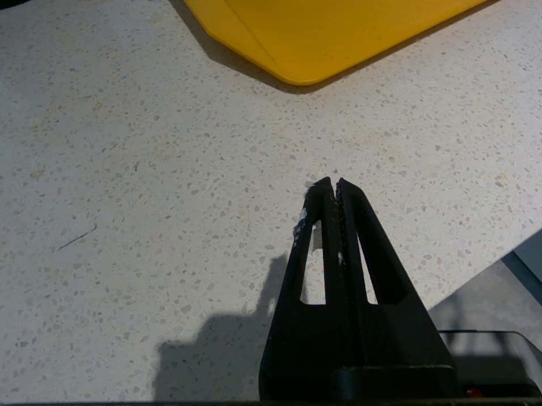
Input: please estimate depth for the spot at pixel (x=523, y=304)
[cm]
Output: 98.7
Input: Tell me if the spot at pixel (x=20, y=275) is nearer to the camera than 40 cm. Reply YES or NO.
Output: YES.
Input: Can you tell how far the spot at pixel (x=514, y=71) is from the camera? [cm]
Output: 26.9
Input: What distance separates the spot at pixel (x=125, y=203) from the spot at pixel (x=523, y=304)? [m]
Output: 1.136
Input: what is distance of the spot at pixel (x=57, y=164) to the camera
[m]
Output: 0.259
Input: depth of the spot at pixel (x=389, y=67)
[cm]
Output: 27.7
